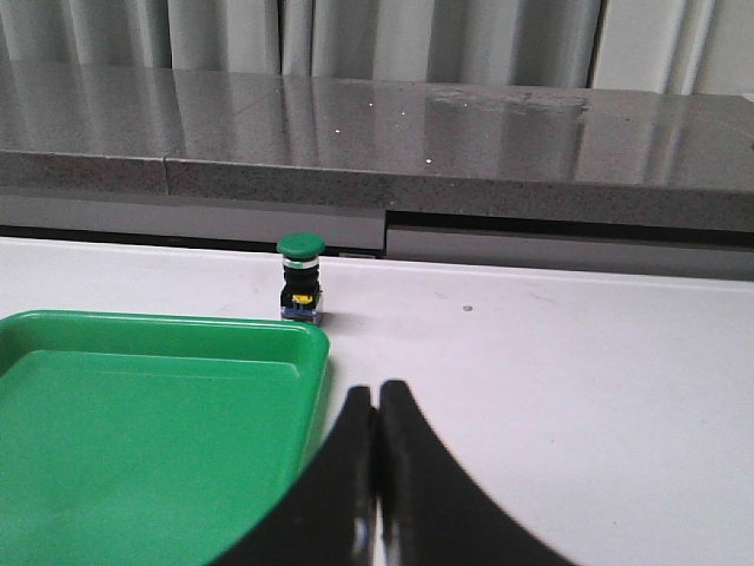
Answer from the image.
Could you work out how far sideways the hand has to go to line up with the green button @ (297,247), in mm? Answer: 63 to the left
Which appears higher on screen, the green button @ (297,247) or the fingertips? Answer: the green button @ (297,247)
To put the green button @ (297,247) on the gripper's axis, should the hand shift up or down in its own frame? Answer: down
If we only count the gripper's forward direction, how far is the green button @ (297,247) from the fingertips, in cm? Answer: 33.8
